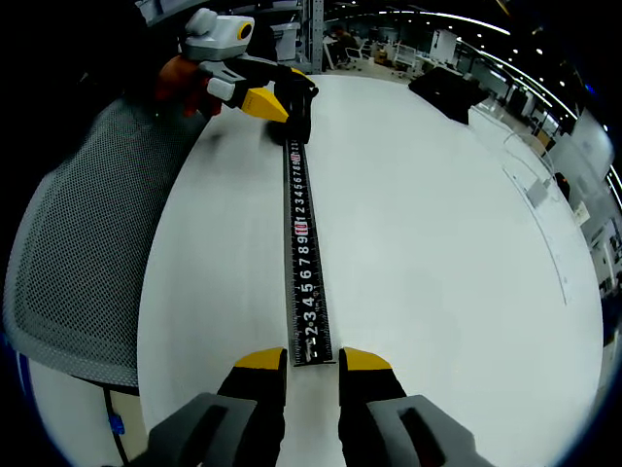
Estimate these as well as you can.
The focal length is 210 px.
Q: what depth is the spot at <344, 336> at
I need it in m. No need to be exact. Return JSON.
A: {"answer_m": 0.13}
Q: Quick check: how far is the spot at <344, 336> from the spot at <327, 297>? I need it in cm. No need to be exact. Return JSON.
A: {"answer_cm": 3}
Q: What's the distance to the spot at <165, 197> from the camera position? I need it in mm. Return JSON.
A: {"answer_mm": 213}
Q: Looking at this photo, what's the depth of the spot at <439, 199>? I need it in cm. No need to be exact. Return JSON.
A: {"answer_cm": 19}
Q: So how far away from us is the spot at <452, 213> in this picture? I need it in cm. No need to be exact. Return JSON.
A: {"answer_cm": 18}
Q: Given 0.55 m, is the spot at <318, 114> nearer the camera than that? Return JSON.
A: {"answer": true}
